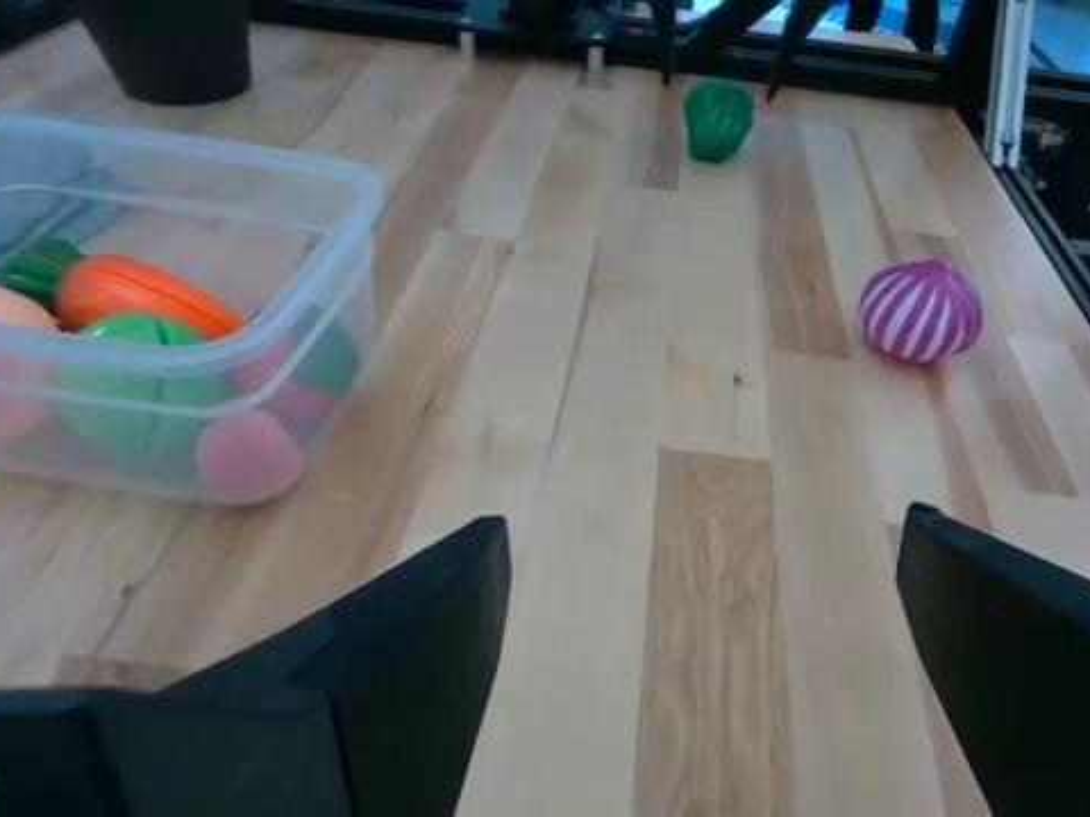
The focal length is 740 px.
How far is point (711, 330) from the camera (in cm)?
36.7
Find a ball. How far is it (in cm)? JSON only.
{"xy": [920, 307], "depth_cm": 33.8}
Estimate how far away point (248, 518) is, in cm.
26.1
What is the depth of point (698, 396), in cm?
33.1
